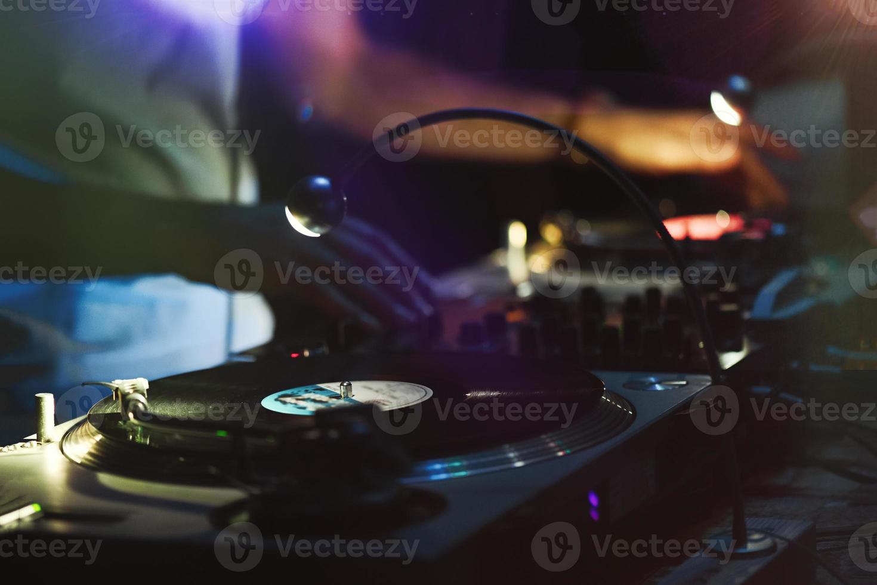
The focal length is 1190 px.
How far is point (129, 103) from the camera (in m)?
0.918
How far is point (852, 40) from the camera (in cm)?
89.6
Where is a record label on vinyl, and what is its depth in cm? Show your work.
Pixel: (360, 396)
Opposite edges: (261, 403), (431, 390)
Size in the image = √((431 - 261)² + (403 - 390)²) = 170 px
Real size ≈ 10.1 cm
Depth = focal length × real size / size in the image = 1190 × 10.1 / 170 = 70.7 cm
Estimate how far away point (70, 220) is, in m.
0.858
